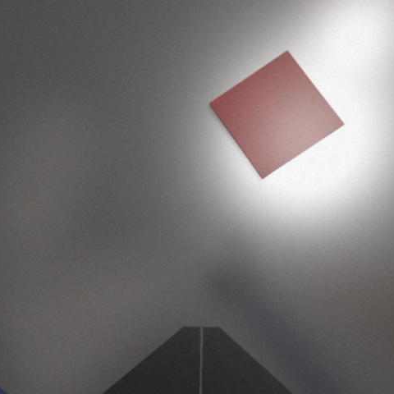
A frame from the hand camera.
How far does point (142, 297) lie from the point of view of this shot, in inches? 9
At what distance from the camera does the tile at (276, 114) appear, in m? 0.22
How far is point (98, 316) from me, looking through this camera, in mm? 220
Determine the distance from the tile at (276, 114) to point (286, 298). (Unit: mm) 114
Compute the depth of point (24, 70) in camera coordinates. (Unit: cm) 25
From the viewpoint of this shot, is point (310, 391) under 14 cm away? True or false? False.
